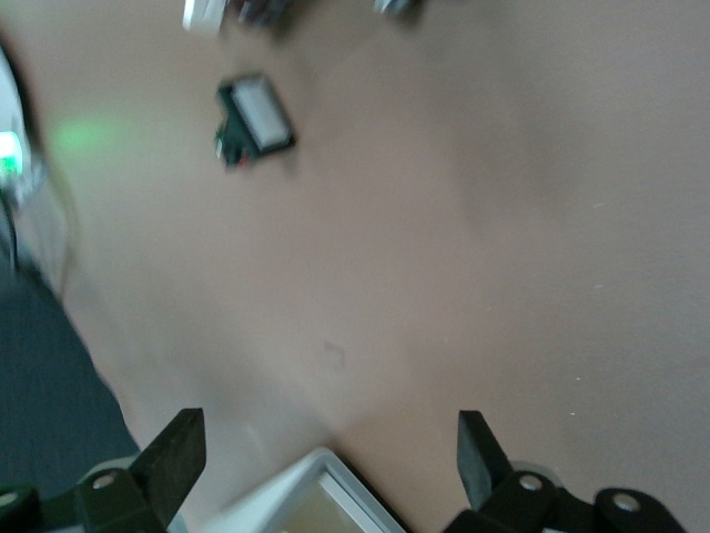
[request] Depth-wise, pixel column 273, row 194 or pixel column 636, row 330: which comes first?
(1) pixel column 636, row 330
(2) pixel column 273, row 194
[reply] (1) pixel column 636, row 330
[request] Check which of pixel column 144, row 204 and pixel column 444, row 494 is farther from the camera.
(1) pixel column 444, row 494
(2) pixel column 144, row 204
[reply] (2) pixel column 144, row 204
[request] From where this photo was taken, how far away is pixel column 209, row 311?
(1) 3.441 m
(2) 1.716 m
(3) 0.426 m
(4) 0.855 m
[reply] (3) 0.426 m
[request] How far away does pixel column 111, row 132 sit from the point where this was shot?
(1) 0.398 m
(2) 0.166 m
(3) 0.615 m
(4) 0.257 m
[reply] (1) 0.398 m
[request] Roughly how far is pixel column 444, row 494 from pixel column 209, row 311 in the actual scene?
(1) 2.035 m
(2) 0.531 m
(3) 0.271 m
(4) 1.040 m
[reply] (3) 0.271 m
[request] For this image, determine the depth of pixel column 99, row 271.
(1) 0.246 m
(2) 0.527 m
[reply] (2) 0.527 m
